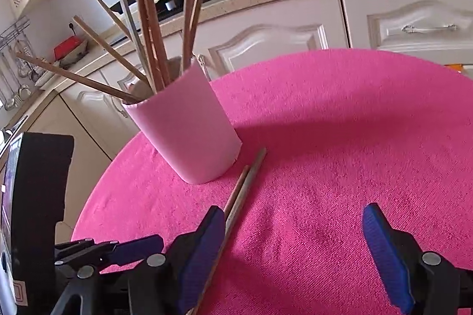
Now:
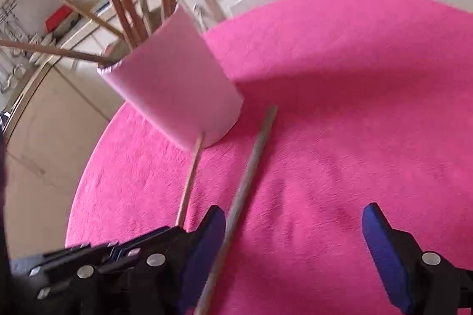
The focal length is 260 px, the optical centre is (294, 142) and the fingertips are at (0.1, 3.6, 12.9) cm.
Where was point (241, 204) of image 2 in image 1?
[234, 227]
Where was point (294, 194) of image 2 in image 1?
[282, 219]
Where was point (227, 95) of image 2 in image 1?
[229, 137]
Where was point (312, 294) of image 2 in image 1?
[295, 300]
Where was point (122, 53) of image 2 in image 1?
[144, 93]
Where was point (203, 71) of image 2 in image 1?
[211, 115]
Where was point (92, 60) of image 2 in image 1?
[114, 95]
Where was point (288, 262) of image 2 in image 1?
[274, 273]
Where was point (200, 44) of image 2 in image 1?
[209, 93]
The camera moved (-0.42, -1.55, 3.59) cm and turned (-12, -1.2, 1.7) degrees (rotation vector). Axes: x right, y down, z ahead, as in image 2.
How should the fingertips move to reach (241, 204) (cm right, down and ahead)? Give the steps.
Same point in image 1: (234, 227)
Lens distortion: too large to triangulate
Depth by eye ≈ 17.0 cm
Right of the camera ≈ -3.6 cm
Down from the camera ≈ 4.2 cm
Offset = (right, down, depth) - fingertips = (-3.6, 4.2, 17.0) - (0.1, 3.6, 12.9) = (-3.7, 0.6, 4.1) cm
Is that point where the fingertips would close? no
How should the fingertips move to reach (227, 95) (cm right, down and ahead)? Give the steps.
Same point in image 1: (229, 137)
Lens distortion: too large to triangulate
Depth by eye ≈ 20.2 cm
Right of the camera ≈ -5.4 cm
Down from the camera ≈ -3.8 cm
Offset = (right, down, depth) - fingertips = (-5.4, -3.8, 20.2) - (0.1, 3.6, 12.9) = (-5.5, -7.4, 7.3) cm
Is that point where the fingertips would close? no
